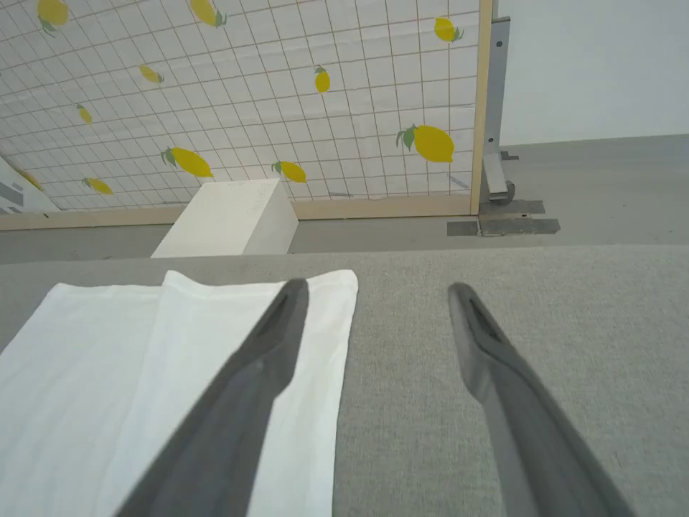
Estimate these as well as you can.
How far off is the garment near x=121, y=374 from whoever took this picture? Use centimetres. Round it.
About 30 cm
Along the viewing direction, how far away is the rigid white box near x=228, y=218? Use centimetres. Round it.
About 82 cm
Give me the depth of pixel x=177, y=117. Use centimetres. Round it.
About 81 cm
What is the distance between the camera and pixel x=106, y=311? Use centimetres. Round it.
About 36 cm
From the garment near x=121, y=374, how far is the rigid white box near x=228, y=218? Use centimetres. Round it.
About 56 cm
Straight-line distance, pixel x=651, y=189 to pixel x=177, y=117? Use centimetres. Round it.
About 111 cm
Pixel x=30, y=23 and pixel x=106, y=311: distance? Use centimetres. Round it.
About 75 cm
